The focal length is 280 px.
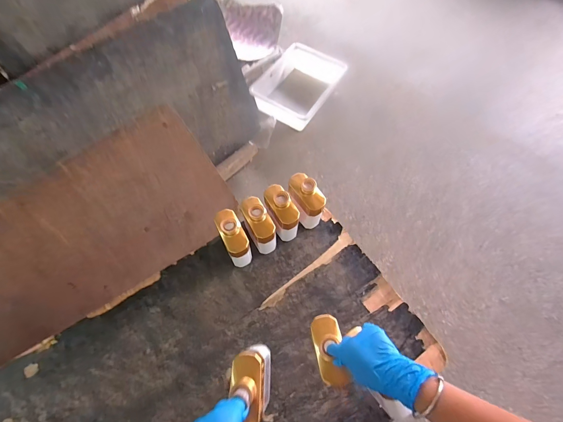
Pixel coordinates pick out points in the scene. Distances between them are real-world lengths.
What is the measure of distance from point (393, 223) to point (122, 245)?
1.189 metres

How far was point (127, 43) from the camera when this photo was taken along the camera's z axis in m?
0.924

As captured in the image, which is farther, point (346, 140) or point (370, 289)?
point (346, 140)

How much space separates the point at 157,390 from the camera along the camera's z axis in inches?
25.25

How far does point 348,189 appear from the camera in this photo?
4.593ft

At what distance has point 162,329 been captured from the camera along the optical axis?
0.692m

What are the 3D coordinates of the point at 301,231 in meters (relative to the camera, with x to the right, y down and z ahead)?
(0.057, 0.059, 0.809)

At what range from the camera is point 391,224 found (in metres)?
1.336

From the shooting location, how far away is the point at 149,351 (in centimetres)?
67.7

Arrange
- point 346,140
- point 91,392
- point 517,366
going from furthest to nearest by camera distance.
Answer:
point 346,140 → point 517,366 → point 91,392

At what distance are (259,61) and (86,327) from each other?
1.485m

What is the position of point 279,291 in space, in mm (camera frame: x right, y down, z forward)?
(-6, 212, 733)

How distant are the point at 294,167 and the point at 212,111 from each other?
495mm

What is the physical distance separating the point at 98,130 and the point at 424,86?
1964 millimetres

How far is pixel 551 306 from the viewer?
121.5 cm

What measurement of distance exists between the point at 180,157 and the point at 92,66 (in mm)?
390

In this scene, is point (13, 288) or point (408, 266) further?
point (408, 266)

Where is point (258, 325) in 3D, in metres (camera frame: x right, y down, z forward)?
(-0.058, 0.287, 0.699)

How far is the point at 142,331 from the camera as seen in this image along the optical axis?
0.691 m

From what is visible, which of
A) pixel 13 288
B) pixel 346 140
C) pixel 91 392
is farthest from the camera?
pixel 346 140

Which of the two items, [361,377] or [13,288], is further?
[13,288]

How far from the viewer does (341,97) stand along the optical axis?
163.6cm

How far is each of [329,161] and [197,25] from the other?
0.847 metres
